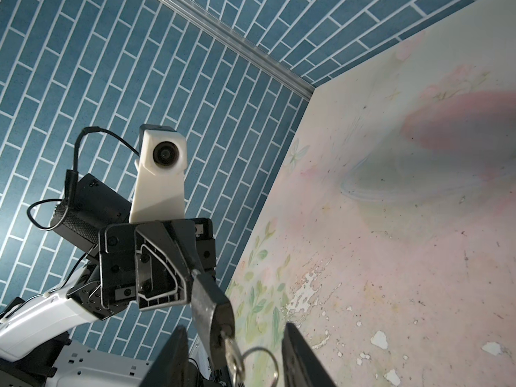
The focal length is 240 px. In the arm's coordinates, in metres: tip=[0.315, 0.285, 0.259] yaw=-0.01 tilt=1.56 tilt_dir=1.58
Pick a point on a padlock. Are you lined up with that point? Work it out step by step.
Padlock: pixel (211, 308)
Spot straight below the gripper: below the image
Gap right in the image ~ -0.009 m
Gap up in the image ~ 0.017 m
Image right, in the arm's axes = (cos(yaw), sin(yaw)) = (cos(-0.01), sin(-0.01)) = (1.000, -0.010)
Image up, in the arm's axes = (-sin(yaw), cos(yaw)) = (0.010, 1.000)
Move = gap right * image right + gap up * image up = -0.009 * (1.000, -0.010) + 0.017 * (0.010, 1.000) = (-0.009, 0.017) m
Target = tip + move = (0.315, 0.285) + (-0.009, 0.017) = (0.306, 0.302) m
Distance to move = sqrt((-0.009)**2 + 0.017**2) = 0.019 m
Lined up (within 0.02 m)? 0.019 < 0.02, so yes
